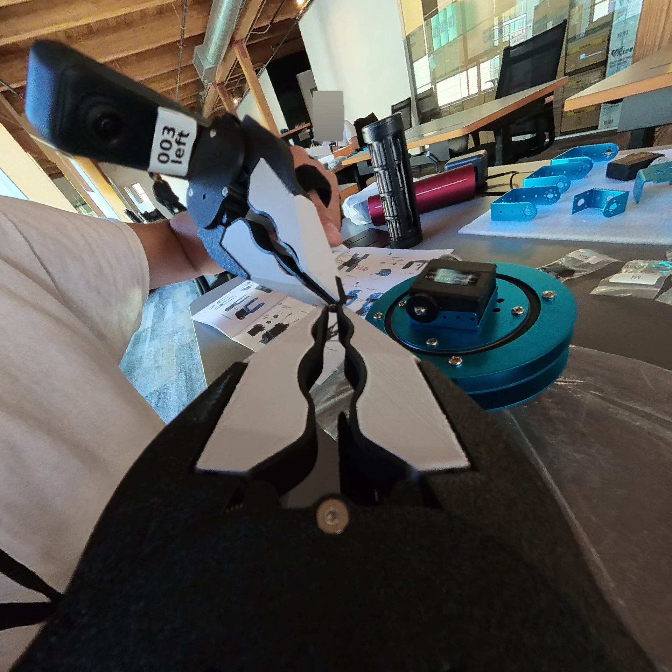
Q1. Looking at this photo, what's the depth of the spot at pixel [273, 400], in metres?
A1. approximately 0.081 metres

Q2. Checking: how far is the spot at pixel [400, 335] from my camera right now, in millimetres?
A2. approximately 177 millimetres

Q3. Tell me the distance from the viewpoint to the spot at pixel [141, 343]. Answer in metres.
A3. approximately 2.815 metres

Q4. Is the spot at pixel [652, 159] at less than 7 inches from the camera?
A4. no

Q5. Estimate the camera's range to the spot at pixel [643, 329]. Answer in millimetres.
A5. approximately 206 millimetres

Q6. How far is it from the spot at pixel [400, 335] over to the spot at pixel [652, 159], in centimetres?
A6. approximately 47.1 centimetres

